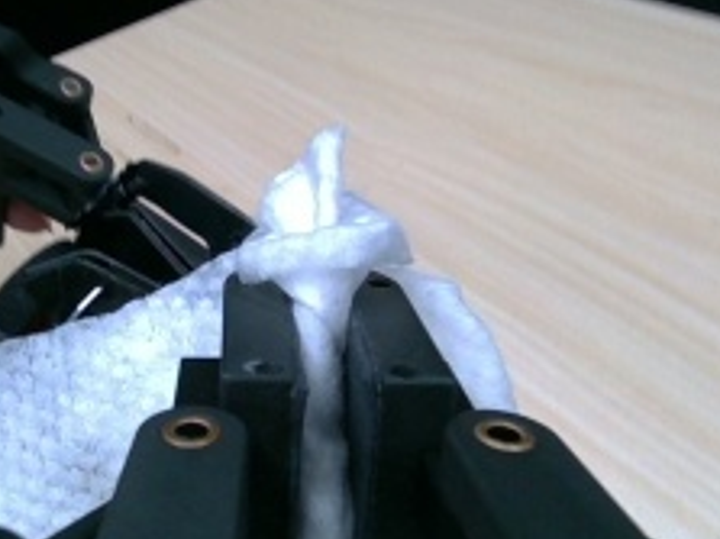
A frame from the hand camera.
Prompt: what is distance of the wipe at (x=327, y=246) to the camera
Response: 9.6 cm.

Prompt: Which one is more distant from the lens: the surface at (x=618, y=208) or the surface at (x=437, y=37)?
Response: The surface at (x=437, y=37).

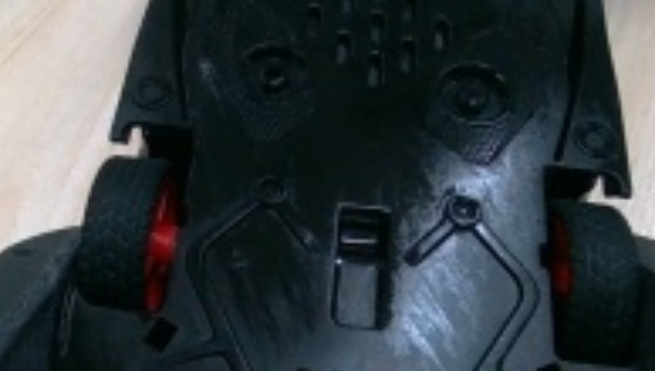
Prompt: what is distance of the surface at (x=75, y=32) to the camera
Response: 16.1 cm.

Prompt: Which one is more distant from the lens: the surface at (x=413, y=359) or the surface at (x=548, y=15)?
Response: The surface at (x=548, y=15).

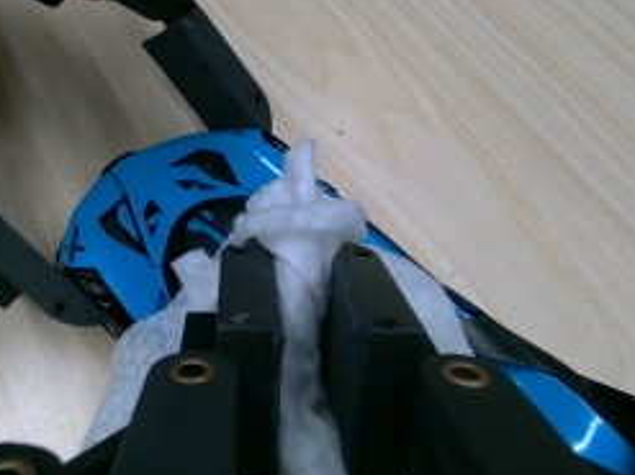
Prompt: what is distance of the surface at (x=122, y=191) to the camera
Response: 14.1 cm.

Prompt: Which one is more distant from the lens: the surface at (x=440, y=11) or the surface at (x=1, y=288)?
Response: The surface at (x=440, y=11).

